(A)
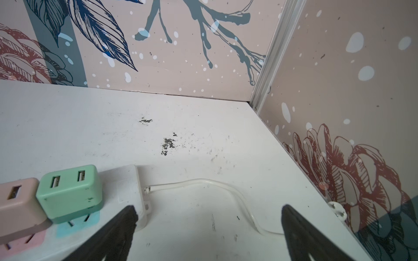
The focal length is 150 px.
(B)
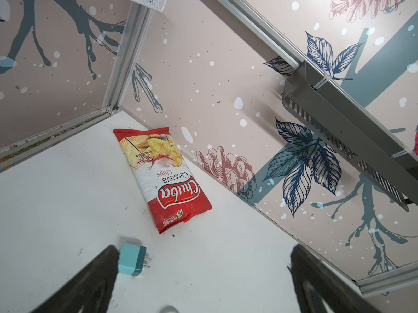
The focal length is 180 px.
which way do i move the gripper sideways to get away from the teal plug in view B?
right
